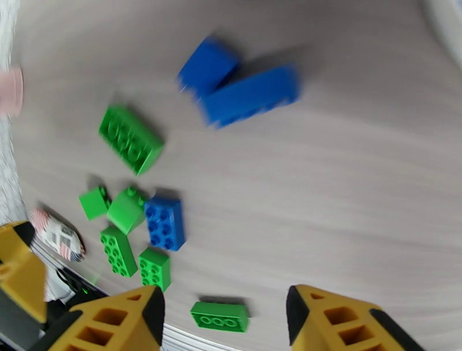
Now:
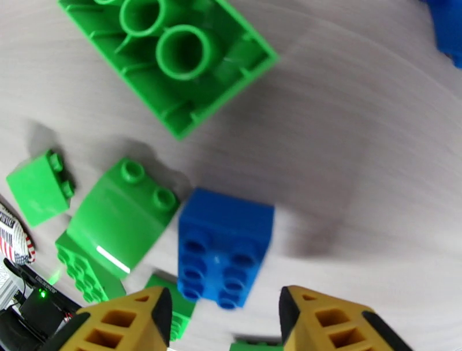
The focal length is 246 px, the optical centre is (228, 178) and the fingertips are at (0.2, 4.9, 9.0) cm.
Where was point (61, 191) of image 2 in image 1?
[105, 203]
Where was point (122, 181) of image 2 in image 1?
[127, 195]
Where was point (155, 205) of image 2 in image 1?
[140, 204]
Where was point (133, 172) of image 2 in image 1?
[132, 191]
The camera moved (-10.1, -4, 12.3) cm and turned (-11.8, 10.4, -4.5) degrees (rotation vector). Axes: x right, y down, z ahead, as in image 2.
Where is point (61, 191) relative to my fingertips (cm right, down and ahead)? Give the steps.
Match in image 1: (105, 203)
Lens distortion: small
With the camera's turn undone = (105, 203) rotated by (11.8, -10.4, 4.5) degrees = (42, 139)
Disparity in y = 139 - 191 = -52 px
Pixels from centre = 139 - 178 = -39 px
Depth = (focal length * move down - pixels from centre * move ahead) / disparity = (246 * (-4) - (-39) * 12.3) / (-52) = (-984 - (-479.7)) / (-52) = -504.3 / (-52) = 9.7 cm
Right of the camera: about -8.1 cm
Down from the camera: about 0.6 cm
Offset = (right, down, depth) - fingertips = (-8.1, 0.6, 9.7) - (0.2, 4.9, 9.0) = (-8.3, -4.3, 0.7) cm
Would the fingertips close on that exact spot? no
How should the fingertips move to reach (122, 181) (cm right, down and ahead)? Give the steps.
Match in image 1: (127, 195)
Lens distortion: too large to triangulate
Estimated depth: about 8.3 cm
Right of the camera: about -3.8 cm
Down from the camera: about 0.1 cm
Offset = (right, down, depth) - fingertips = (-3.8, 0.1, 8.3) - (0.2, 4.9, 9.0) = (-4.0, -4.8, -0.7) cm
Would the fingertips close on that exact spot? no
